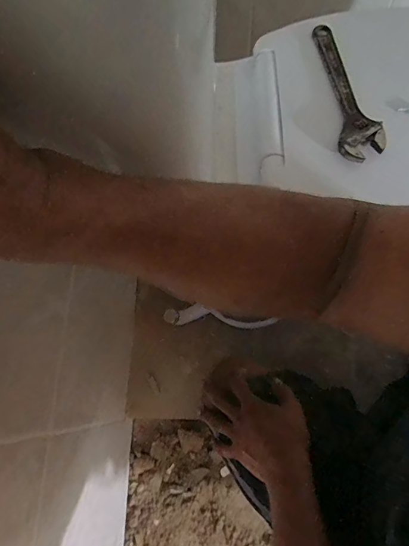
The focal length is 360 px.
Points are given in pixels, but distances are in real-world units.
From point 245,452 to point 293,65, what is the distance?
507 mm

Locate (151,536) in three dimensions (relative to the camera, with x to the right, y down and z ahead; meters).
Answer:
(-0.104, 0.510, 0.709)

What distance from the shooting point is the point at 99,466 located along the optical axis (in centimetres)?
55.5

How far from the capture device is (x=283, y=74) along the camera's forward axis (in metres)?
0.431

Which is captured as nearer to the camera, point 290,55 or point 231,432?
point 290,55

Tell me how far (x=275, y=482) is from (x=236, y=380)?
155 millimetres

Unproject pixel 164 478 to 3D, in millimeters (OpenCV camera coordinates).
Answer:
(-82, 416, 739)

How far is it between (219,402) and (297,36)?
512 mm

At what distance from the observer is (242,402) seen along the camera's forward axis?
21.25 inches

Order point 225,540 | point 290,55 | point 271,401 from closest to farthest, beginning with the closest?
point 290,55, point 271,401, point 225,540

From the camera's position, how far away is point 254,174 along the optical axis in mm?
410

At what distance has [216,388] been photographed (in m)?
0.579

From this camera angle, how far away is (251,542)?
708mm

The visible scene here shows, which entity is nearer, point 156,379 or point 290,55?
point 290,55

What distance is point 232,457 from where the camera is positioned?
53.7cm

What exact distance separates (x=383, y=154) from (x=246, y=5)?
522mm

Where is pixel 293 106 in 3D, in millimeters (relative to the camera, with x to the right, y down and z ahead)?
(100, -187, 411)

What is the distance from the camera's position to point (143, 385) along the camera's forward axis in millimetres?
732

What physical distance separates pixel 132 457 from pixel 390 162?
704 millimetres

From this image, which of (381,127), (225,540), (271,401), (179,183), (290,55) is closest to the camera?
(179,183)

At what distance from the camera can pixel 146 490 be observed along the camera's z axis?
2.401 feet

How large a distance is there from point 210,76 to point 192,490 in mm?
734

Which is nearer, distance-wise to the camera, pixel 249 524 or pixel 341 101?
pixel 341 101
